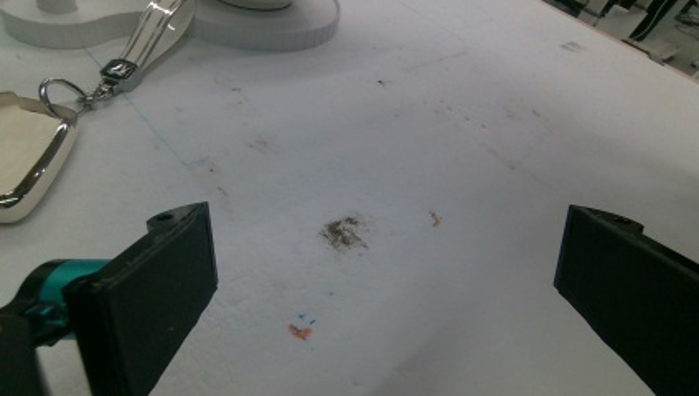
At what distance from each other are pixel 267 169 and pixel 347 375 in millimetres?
112

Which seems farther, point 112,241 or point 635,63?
point 635,63

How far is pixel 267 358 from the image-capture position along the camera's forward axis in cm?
13.2

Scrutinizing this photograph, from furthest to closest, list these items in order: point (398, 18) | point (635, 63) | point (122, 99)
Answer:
point (635, 63) > point (398, 18) > point (122, 99)

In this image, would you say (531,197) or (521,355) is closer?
(521,355)

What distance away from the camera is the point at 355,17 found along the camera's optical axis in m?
0.365

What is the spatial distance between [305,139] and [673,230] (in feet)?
0.870

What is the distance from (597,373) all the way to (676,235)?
0.156m

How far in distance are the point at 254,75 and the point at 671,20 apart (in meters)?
2.397

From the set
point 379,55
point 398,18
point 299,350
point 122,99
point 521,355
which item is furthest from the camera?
point 398,18

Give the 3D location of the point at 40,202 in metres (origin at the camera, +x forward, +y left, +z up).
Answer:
(0.151, 0.132, -0.002)

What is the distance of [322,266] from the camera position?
16.3 centimetres

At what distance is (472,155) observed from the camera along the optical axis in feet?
0.822

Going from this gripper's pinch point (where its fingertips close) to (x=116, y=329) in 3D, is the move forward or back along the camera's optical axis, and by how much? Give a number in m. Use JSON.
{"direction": "back", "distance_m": 0.059}

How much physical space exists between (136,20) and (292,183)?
0.171 meters

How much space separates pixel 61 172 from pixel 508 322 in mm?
219

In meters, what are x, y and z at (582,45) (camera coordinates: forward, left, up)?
(0.502, -0.329, 0.216)

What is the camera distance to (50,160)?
0.152 meters

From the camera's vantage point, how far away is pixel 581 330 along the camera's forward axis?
0.175m

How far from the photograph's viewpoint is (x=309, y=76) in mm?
267

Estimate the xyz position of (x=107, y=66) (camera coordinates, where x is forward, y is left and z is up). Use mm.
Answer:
(204, 139, 75)

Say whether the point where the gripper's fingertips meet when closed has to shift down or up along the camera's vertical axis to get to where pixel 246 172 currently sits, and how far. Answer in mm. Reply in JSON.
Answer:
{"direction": "up", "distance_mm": 21}

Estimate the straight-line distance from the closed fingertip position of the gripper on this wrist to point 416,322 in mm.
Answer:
66

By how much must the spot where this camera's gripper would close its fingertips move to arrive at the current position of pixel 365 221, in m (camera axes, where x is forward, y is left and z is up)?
(0.074, 0.002, -0.005)

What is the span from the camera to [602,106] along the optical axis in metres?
0.371

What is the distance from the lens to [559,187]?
252mm

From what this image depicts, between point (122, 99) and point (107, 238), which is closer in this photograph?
point (107, 238)
